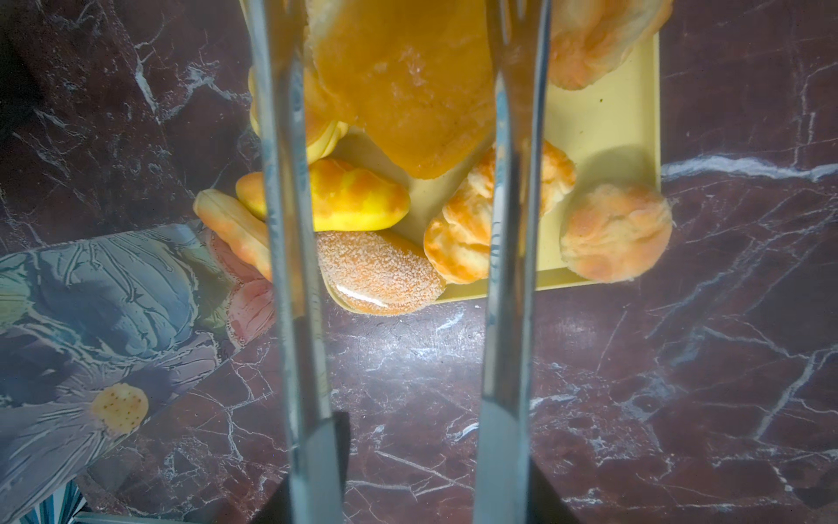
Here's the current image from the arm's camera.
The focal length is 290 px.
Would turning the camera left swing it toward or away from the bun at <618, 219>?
away from
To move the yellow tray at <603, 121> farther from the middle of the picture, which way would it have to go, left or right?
right
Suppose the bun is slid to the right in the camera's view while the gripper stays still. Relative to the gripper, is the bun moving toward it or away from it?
away from it
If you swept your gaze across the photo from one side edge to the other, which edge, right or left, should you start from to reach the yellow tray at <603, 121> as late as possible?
left
